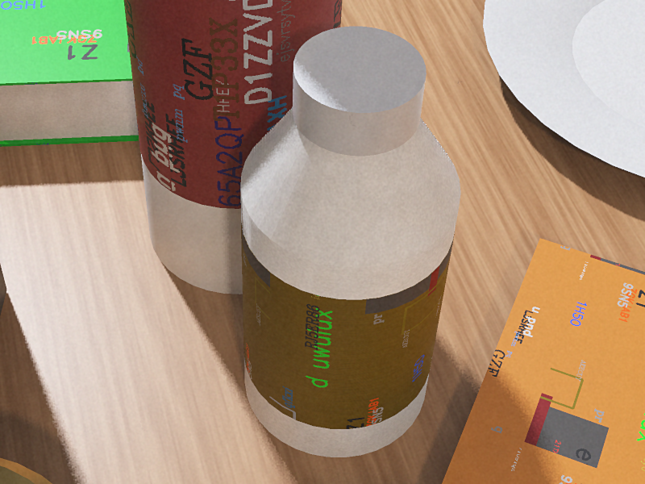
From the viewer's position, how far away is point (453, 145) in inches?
16.74

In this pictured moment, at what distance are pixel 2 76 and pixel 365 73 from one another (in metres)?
0.179

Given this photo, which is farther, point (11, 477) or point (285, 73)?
point (285, 73)

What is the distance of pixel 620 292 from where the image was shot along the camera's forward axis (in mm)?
364

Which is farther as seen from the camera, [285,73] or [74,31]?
[74,31]

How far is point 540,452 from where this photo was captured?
12.77 inches

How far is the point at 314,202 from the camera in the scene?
10.69 inches

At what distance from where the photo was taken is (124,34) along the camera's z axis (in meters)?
0.415

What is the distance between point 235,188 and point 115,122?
9.4cm

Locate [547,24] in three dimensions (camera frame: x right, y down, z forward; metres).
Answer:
(0.088, -0.085, 0.459)

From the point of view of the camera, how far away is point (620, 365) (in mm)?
345

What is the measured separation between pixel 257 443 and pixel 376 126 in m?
0.121

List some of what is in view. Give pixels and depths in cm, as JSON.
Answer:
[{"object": "bottle", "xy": [346, 248], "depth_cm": 27.3}]

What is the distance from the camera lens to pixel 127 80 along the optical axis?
1.311 feet

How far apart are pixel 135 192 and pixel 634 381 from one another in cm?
17.7

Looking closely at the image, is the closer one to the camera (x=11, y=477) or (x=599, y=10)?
(x=11, y=477)

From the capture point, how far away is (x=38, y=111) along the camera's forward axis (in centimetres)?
40.9

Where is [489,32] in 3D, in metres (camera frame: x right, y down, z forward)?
(0.063, -0.079, 0.446)
